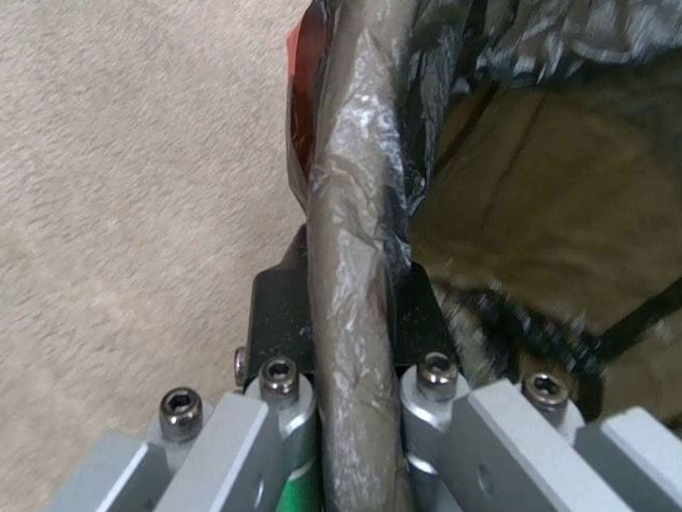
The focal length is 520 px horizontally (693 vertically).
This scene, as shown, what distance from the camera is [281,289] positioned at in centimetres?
12.8

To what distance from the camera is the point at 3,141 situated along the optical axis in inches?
10.88

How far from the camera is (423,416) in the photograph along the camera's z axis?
0.103 metres

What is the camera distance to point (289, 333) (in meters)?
0.118

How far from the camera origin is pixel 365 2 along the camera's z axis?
12.5 centimetres

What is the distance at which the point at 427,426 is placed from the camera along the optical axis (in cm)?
10.2

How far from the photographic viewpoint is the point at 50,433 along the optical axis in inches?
9.93
